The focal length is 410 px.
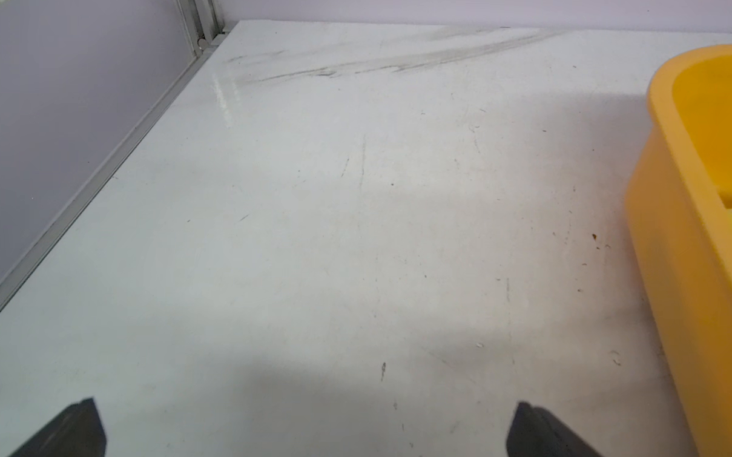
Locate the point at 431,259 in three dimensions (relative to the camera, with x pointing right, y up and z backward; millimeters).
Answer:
(32, -14, -214)

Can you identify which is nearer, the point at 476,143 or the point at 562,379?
the point at 562,379

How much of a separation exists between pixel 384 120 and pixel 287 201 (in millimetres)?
95

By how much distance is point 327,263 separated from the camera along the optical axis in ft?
0.71

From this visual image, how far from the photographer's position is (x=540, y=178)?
0.806ft

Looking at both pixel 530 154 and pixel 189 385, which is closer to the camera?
pixel 189 385

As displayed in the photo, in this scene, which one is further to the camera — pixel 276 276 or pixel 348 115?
pixel 348 115

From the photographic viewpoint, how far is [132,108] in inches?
12.81

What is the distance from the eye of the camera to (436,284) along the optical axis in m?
0.20

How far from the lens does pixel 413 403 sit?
17.1 centimetres

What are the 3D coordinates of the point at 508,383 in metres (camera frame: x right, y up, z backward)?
(0.056, -0.058, -0.175)

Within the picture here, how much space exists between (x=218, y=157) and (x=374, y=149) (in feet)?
0.36

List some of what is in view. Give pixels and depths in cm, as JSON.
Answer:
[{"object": "box wall", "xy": [679, 281], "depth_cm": 15.5}]

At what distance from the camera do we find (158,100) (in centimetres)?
34.7

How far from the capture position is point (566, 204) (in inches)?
9.12

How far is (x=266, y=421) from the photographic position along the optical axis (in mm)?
168

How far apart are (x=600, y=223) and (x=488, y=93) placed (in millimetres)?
125

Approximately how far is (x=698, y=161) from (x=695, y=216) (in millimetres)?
24
